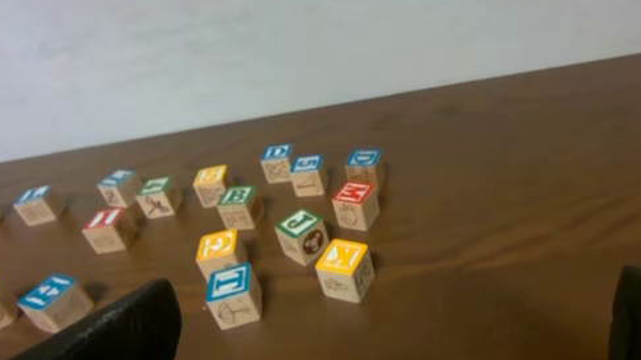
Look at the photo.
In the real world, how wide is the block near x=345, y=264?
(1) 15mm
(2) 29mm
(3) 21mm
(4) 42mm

(4) 42mm

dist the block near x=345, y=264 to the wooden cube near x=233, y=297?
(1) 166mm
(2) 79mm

(2) 79mm

